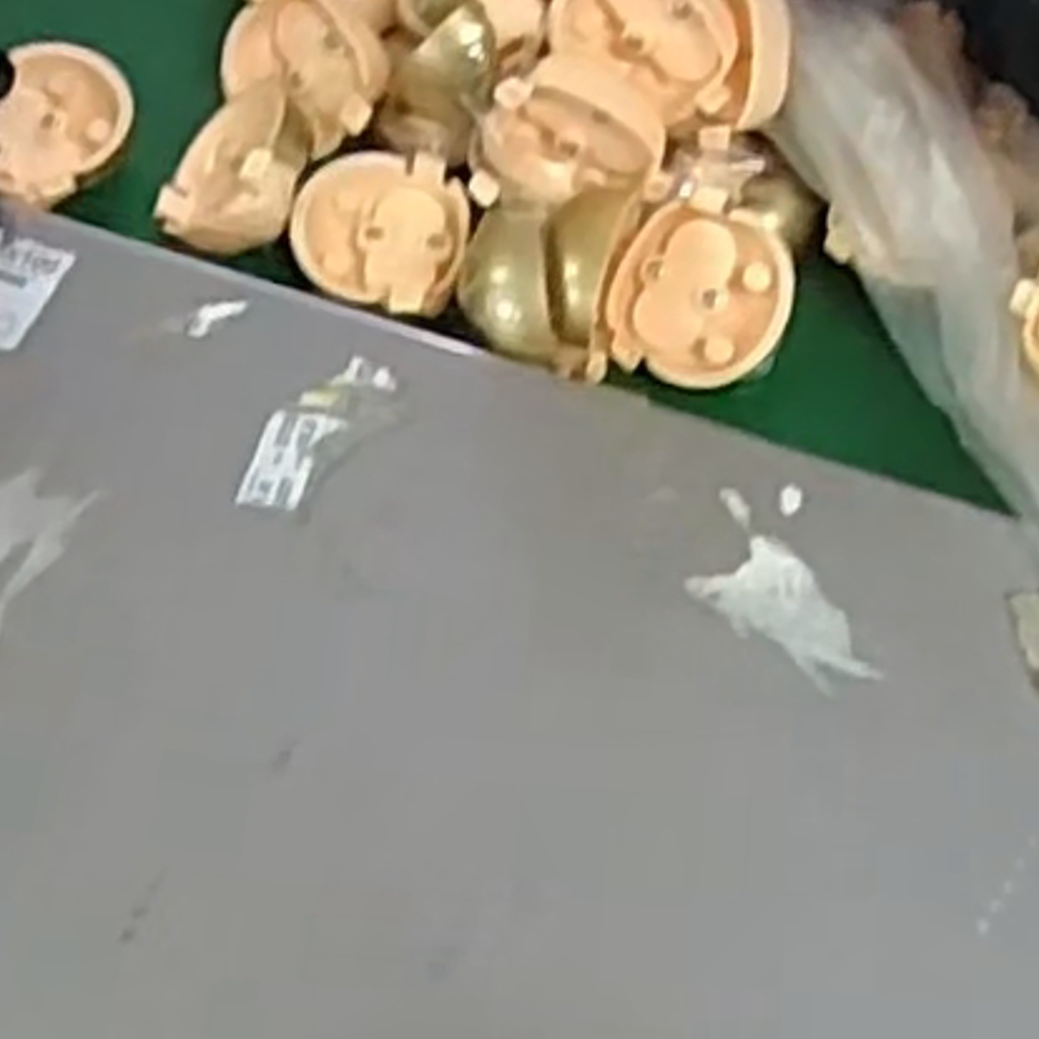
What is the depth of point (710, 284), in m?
0.436
